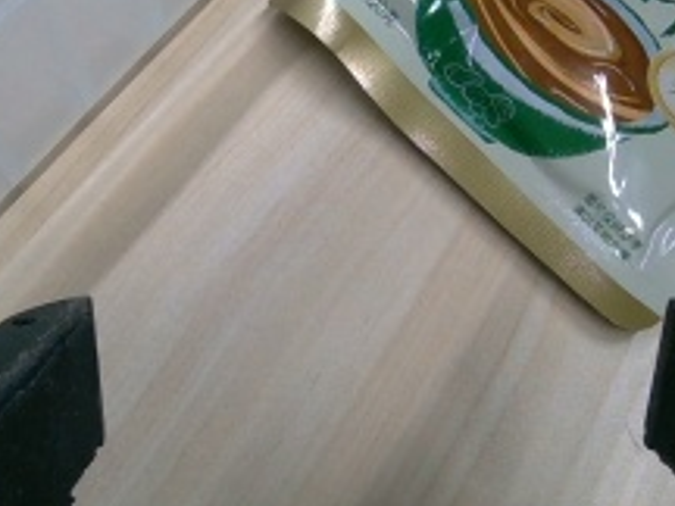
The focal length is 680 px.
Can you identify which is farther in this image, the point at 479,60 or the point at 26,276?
the point at 479,60

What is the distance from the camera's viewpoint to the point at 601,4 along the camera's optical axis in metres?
0.189

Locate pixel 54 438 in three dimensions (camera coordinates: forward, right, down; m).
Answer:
(0.074, -0.032, 0.021)

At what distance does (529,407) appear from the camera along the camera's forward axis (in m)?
0.147

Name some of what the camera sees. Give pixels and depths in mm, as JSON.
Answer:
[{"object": "green-and-white sauce pouch", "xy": [623, 70], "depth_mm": 181}]

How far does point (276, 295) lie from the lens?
0.155 m

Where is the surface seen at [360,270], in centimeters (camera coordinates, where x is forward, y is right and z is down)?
(15.8, 0.5, 0.4)

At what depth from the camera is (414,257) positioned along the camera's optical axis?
160 mm

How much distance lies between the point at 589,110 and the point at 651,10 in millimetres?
41

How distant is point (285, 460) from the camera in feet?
0.458

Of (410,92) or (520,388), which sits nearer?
(520,388)

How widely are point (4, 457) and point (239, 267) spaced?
9.5 centimetres

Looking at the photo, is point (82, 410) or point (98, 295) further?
point (98, 295)

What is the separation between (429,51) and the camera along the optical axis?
17.6 centimetres

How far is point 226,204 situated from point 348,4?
60 mm

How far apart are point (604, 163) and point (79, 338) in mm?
138

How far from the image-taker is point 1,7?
117 mm

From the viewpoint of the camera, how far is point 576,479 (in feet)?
0.464
